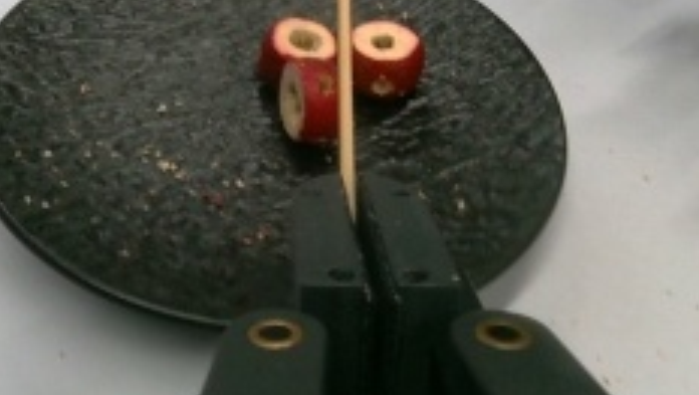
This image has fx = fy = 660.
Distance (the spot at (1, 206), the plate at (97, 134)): 4.7cm
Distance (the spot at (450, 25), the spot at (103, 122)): 14.9cm
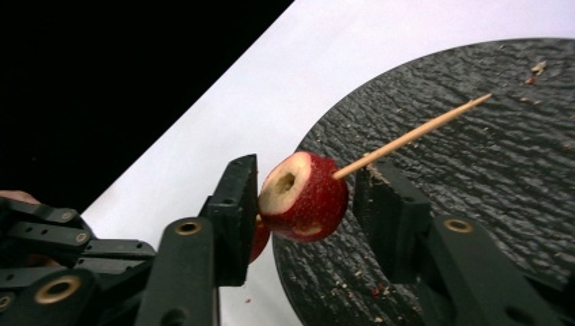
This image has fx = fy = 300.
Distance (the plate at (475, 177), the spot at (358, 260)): 7.6cm
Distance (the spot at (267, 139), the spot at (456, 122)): 17.6cm
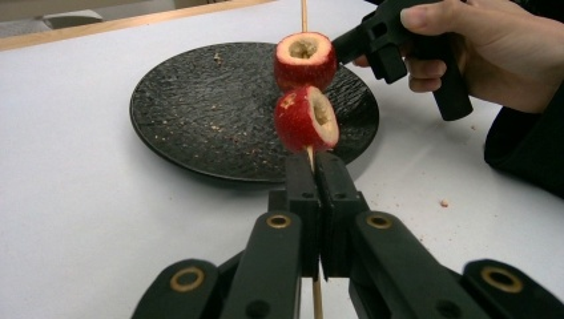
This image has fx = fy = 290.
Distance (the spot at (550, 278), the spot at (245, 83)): 27.1cm
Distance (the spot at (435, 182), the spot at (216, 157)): 16.9cm
